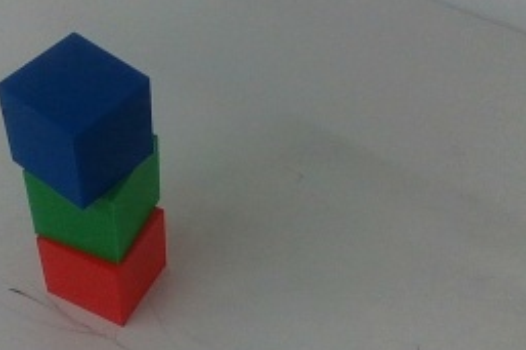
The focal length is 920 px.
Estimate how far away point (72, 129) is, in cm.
39.7
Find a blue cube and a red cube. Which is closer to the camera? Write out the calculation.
Blue cube: at (74, 97), depth ≈ 41.0 cm
Red cube: at (97, 283), depth ≈ 49.3 cm
Compare the depths: 41.0 < 49.3
Answer: blue cube
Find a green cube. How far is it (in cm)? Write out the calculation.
Position in the image: (97, 228)
Edges: (36, 226), (159, 193)
Size in pixels = √((159 − 36)² + (226 − 193)²) = 127 px
Physical size ≈ 6.6 cm
Depth = focal length × physical size ÷ size in pixels = 920 × 6.6 ÷ 127 = 47.8 cm
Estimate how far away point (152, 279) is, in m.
0.529
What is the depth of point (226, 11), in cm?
67.6
